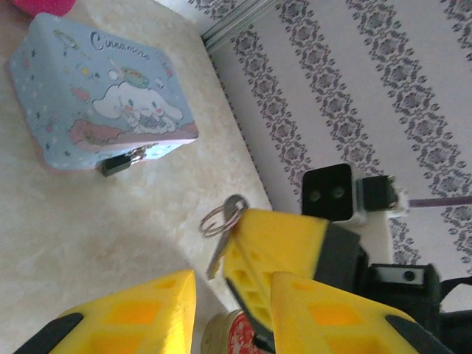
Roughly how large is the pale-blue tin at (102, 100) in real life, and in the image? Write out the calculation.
True size ≈ 15.0 cm
Endpoints: (73, 21), (127, 167)
Apparent size = sqrt((127 - 73)^2 + (167 - 21)^2) = 156 px
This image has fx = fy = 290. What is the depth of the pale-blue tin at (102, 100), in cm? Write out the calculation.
Distance from the camera = focal length * true size / apparent size = 290 * 15.0 / 156 = 27.9 cm
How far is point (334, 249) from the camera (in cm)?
13.2
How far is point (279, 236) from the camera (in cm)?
12.5
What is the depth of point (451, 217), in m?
0.563
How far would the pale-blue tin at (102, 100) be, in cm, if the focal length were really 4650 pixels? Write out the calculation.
Distance from the camera = focal length * true size / apparent size = 4650 * 15.0 / 156 = 447.1 cm
